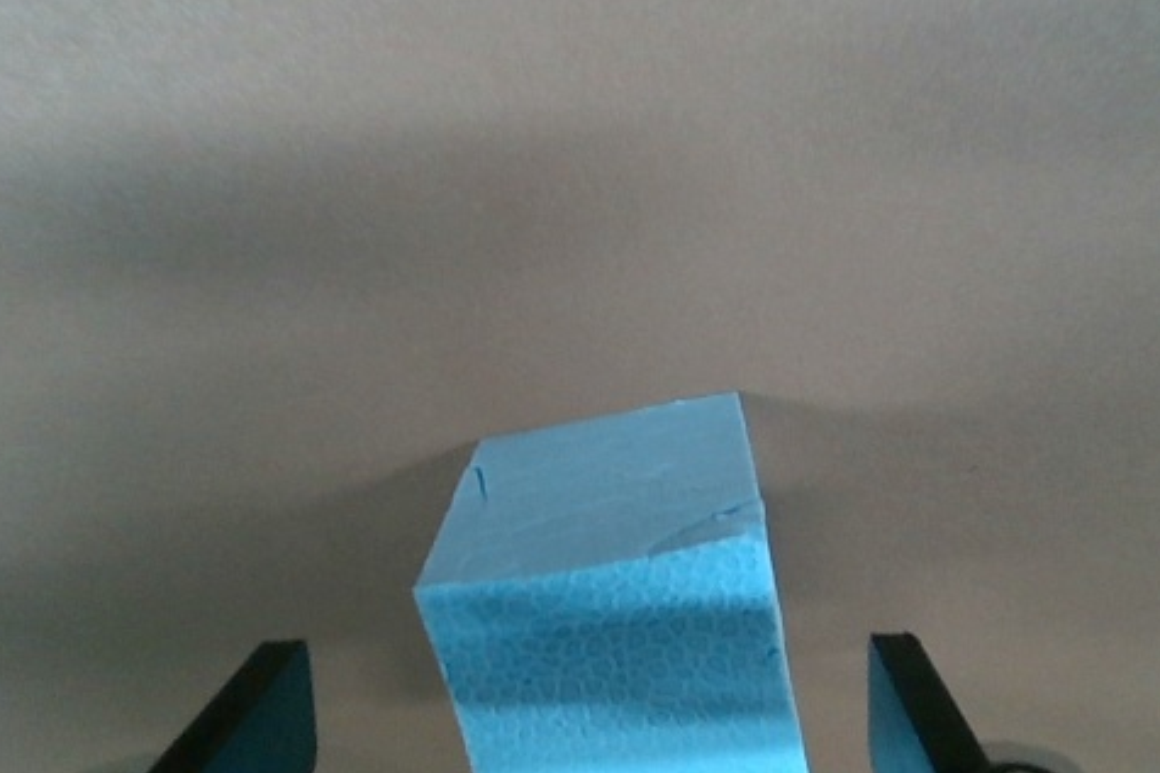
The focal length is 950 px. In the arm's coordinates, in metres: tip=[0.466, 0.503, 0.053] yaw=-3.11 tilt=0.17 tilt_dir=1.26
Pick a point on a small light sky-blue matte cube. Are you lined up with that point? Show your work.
Small light sky-blue matte cube: pixel (620, 659)
Spot straight below the gripper: (592, 654)
Gap right in the picture ~ 0.006 m
Gap up in the picture ~ 0.005 m
Picture right, in the arm's axes = (cos(yaw), sin(yaw)) = (cos(-3.11), sin(-3.11)) = (-1.000, -0.032)
Picture up, in the arm's axes = (-sin(yaw), cos(yaw)) = (0.032, -1.000)
Move = gap right * picture right + gap up * picture up = 0.006 * (-1.000, -0.032) + 0.005 * (0.032, -1.000) = (-0.006, -0.005) m
New position = tip + move = (0.466, 0.503) + (-0.006, -0.005) = (0.460, 0.498) m
Length of the move = sqrt((-0.006)**2 + (-0.005)**2) = 0.008 m
Lined up (within 0.02 m)? 0.008 < 0.02, so yes
